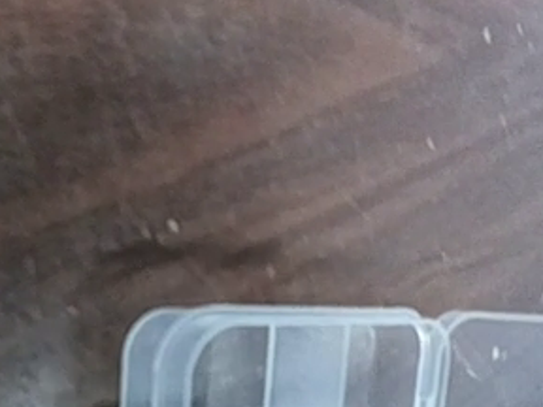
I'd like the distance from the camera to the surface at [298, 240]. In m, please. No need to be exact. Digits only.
0.12

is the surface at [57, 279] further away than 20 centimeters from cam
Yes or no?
no

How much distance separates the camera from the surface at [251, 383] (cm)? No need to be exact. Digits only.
11

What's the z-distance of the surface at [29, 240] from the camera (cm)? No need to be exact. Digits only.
9

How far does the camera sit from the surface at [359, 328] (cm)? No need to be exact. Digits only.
13

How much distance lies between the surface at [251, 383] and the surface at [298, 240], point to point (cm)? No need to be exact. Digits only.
3

